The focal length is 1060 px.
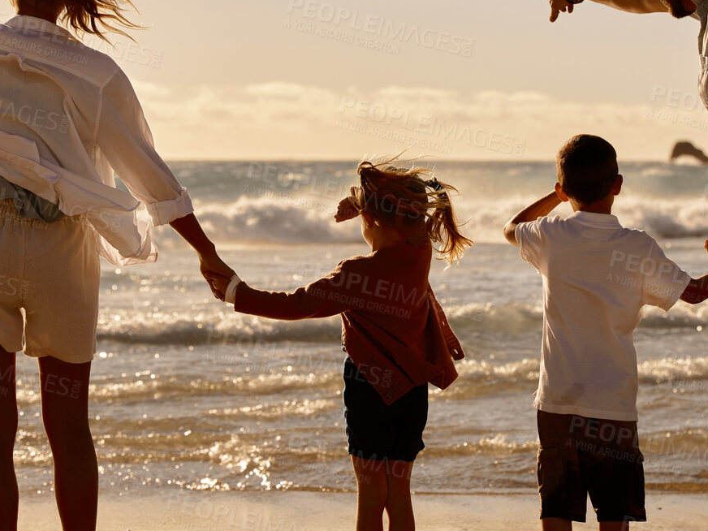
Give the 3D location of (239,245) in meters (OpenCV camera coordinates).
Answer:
(-2.20, -0.39, 20.45)

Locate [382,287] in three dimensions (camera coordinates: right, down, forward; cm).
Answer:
(8, 6, 307)

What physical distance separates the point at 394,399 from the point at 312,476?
199 cm

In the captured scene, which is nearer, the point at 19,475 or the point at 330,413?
the point at 19,475

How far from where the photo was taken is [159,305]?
10149mm

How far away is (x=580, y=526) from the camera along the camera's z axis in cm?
413

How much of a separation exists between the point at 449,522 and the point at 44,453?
2099 mm

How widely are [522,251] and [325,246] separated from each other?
54.6ft

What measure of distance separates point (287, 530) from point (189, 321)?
4.96 m

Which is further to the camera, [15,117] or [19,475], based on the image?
[19,475]

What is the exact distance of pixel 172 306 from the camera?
1007cm

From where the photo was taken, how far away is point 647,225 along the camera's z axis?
21921 millimetres

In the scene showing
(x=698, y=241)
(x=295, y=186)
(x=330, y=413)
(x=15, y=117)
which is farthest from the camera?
(x=295, y=186)

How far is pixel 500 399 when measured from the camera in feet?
21.0

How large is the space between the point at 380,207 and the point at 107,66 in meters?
0.88

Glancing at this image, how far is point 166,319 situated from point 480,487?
4.80 m

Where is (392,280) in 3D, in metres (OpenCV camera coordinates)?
(0.11, 0.04, 3.08)

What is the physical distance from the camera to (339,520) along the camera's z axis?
4258 mm

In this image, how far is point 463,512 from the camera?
4.37m

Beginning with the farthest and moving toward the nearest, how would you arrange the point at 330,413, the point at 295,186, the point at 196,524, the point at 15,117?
the point at 295,186 > the point at 330,413 > the point at 196,524 > the point at 15,117

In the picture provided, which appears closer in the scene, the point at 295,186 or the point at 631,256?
the point at 631,256

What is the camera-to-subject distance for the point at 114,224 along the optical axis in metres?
2.76

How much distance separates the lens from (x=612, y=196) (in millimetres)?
3102
